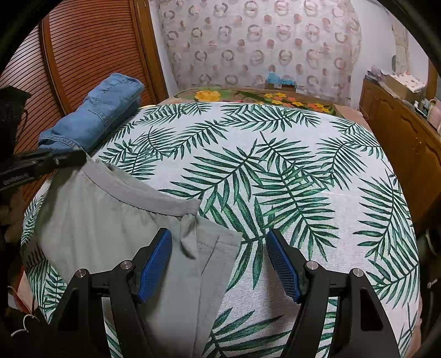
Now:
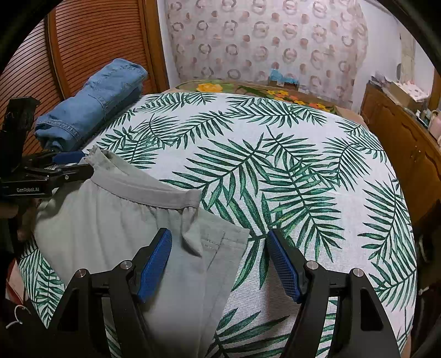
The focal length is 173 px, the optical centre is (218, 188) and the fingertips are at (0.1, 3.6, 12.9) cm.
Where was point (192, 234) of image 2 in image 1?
[189, 239]
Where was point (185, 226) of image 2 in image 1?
[184, 231]
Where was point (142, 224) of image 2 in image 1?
[142, 229]
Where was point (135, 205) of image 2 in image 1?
[135, 209]
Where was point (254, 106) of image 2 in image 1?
[248, 113]
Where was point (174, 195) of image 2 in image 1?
[173, 202]
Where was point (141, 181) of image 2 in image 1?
[141, 190]
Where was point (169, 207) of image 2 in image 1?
[169, 214]
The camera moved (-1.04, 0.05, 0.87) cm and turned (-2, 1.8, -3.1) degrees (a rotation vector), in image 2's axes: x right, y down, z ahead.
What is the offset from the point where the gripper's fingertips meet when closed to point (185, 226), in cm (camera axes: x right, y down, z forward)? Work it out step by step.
Same point in image 1: (184, 231)
Lens distortion: small
With the camera's turn undone = (184, 231) rotated by (2, -1.8, 3.1) degrees = (176, 223)
Disparity in x = 176 - 185 = -9 px, too small to triangulate
Estimated depth ≈ 12.7 cm
Right of the camera = (x - centre x) * depth / focal length = (185 - 218) * 12.7 / 173 = -2.4 cm
Down from the camera = (y - centre y) * depth / focal length = (226 - 188) * 12.7 / 173 = 2.8 cm
Offset = (right, down, depth) - fingertips = (-2.4, 2.8, 12.7) - (0.1, 3.6, 12.9) = (-2.5, -0.8, -0.2) cm
Between the fingers? maybe
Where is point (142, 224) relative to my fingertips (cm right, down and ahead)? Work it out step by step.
Same point in image 1: (142, 229)
Lens distortion: small
With the camera's turn undone = (142, 229) rotated by (2, -1.8, 3.1) degrees = (134, 219)
Disparity in x = 134 - 142 = -8 px, too small to triangulate
Estimated depth ≈ 12.7 cm
Right of the camera ≈ -6.1 cm
Down from the camera ≈ 2.9 cm
Offset = (right, down, depth) - fingertips = (-6.1, 2.9, 12.7) - (0.1, 3.6, 12.9) = (-6.2, -0.7, -0.2) cm
Between the fingers? no
